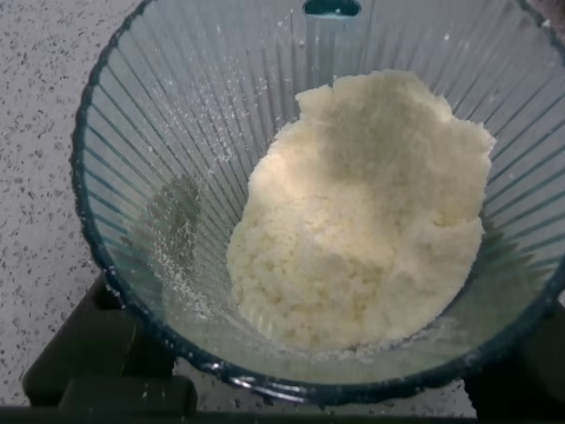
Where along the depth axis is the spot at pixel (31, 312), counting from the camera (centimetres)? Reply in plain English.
The range from the camera to the spot at pixel (31, 312) is 18.1 centimeters.

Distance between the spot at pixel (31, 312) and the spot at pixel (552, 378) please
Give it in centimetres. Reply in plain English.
The direct distance between the spot at pixel (31, 312) and the spot at pixel (552, 378) works out to 20.5 centimeters.

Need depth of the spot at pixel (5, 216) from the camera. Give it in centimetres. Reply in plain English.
The image puts the spot at pixel (5, 216) at a depth of 19.9 centimeters.

